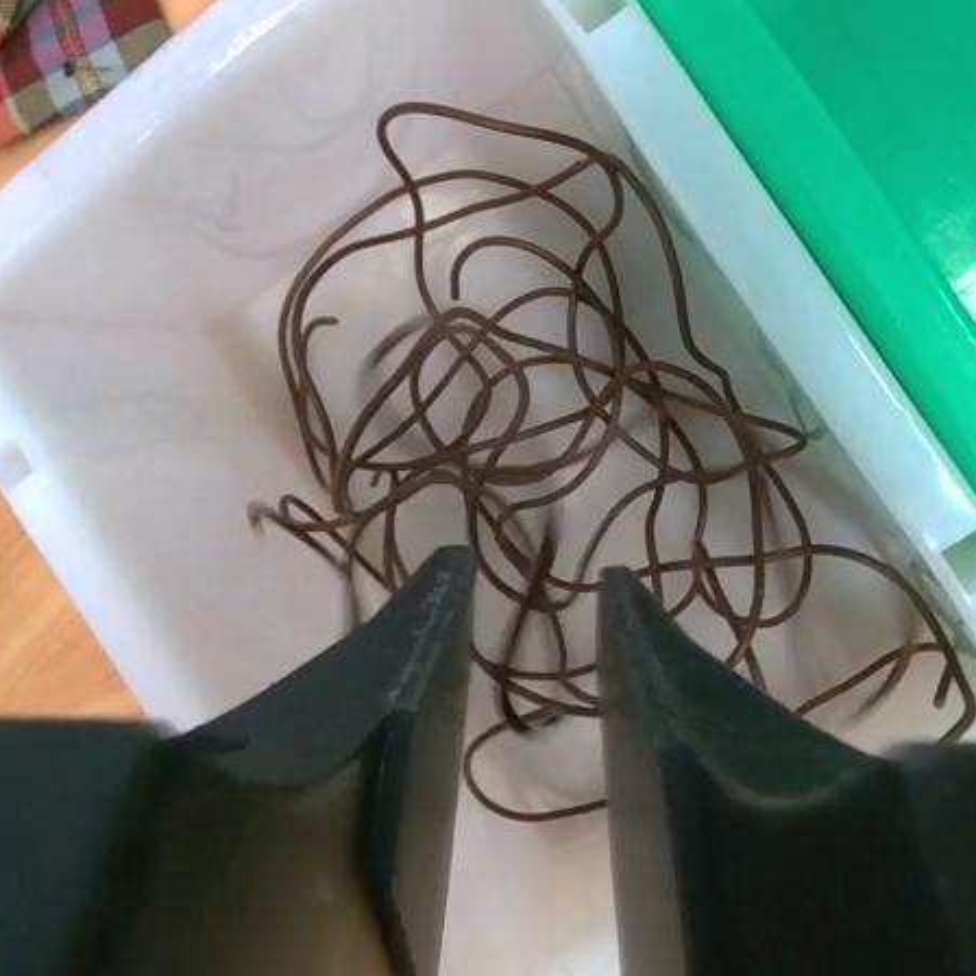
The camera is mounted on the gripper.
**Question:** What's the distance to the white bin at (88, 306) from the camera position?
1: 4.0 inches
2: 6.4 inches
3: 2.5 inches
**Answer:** 2

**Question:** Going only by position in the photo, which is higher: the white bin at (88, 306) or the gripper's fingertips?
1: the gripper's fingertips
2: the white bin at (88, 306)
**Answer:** 2

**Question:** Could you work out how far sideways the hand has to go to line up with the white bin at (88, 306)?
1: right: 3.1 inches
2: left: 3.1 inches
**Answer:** 2

